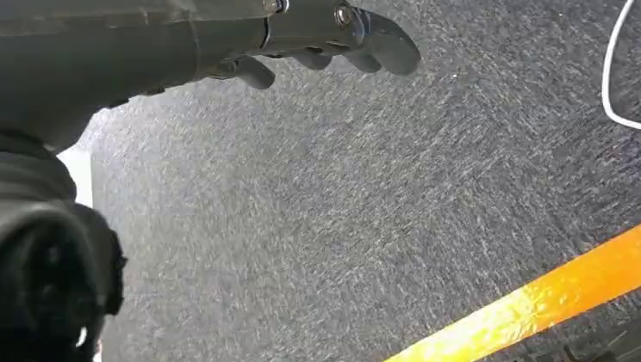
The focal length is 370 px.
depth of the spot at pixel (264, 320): 762 millimeters
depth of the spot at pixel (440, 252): 513 millimeters
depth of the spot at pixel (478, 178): 487 millimeters
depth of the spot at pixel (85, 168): 1716 millimeters
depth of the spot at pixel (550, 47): 442 millimeters
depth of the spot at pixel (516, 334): 434 millimeters
